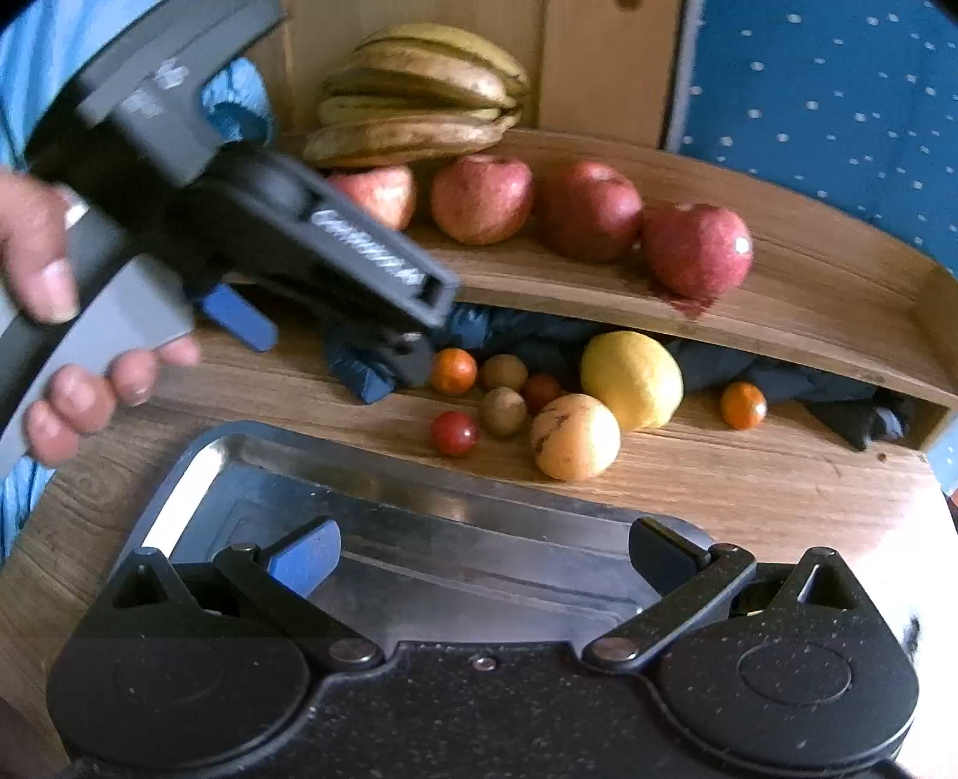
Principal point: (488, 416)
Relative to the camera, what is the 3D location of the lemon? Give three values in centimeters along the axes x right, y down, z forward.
(8.0, -1.8, 23.4)
